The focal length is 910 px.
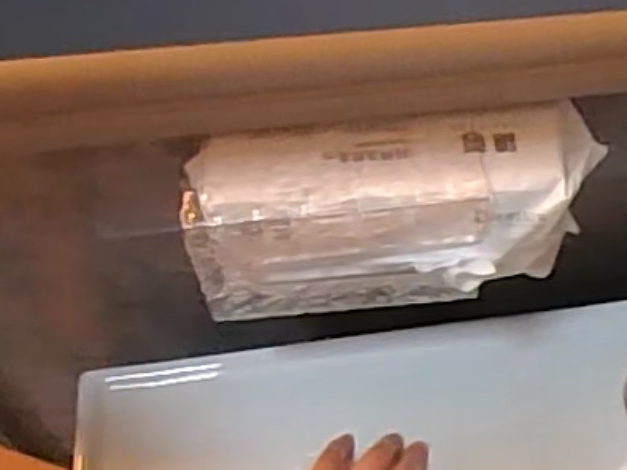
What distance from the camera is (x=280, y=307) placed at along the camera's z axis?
570 millimetres

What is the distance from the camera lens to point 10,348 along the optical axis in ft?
2.482

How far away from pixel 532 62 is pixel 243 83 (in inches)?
6.21

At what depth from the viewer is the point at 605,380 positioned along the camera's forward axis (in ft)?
2.097

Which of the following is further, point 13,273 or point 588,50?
point 13,273

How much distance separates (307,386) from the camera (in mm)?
667

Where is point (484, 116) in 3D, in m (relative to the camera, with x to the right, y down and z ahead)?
(0.098, -0.068, 0.517)

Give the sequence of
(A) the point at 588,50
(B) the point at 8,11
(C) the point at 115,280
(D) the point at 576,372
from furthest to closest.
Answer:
1. (C) the point at 115,280
2. (D) the point at 576,372
3. (A) the point at 588,50
4. (B) the point at 8,11

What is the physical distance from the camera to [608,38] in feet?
1.541

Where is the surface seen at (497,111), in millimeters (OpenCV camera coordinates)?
(106, -71, 516)

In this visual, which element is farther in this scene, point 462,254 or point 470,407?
point 470,407

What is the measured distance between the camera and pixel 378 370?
26.27 inches

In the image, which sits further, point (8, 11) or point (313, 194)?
point (313, 194)

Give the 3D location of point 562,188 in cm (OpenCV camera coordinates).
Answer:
(14.1, -2.6, 50.7)

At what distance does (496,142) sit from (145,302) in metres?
0.344

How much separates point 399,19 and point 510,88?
6.71 inches

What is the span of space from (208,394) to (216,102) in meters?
0.252

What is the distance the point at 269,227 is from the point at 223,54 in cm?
9.7

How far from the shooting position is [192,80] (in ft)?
1.600

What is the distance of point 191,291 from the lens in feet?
2.416

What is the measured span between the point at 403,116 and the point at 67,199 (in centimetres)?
24.5

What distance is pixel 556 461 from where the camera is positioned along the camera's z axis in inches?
24.48

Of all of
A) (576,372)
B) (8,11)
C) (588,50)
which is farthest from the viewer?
(576,372)
